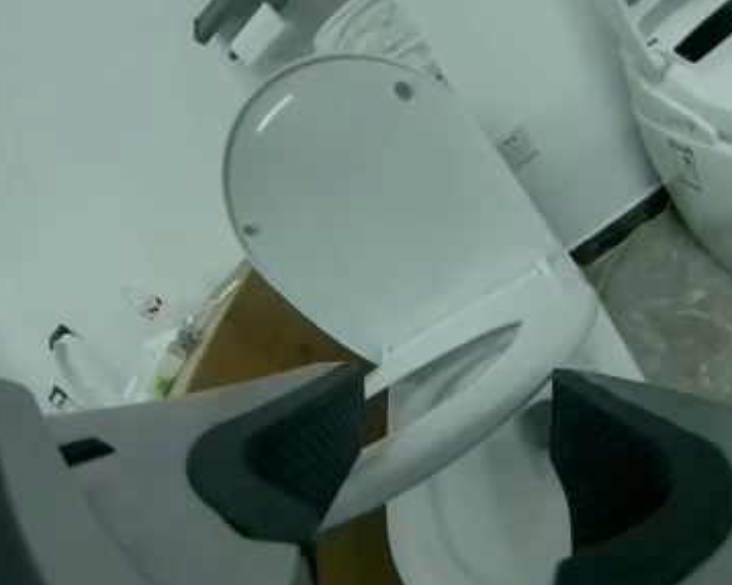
Taking 35 in as the threshold, is the surface at x=573, y=133 beyond it from the camera? Write 1 for yes and 0 for no.
Answer:
0
Is the surface at x=549, y=131 more in the foreground than the surface at x=704, y=178? Write 1 for yes and 0 for no.
Answer:
0
Which is farther from the spot the photo was taken from, the surface at x=448, y=260 or the surface at x=209, y=354?
Answer:
My answer is the surface at x=209, y=354.
The surface at x=448, y=260 to the surface at x=549, y=131, how far?
Answer:
roughly 16.9 in
How far from the camera would you say the surface at x=634, y=33 is?
Answer:
Approximately 8.9 in.
